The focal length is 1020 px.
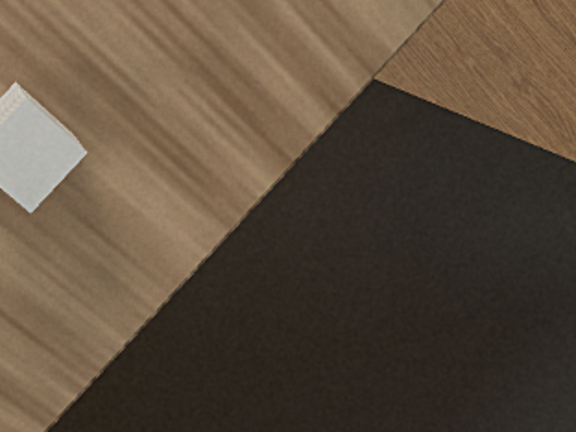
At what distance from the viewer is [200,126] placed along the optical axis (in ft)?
1.010

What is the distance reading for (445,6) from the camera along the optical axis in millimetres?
1247

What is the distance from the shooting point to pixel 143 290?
1.042 ft

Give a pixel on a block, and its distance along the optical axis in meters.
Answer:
(23,148), 0.267 meters

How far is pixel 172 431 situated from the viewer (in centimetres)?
71.2
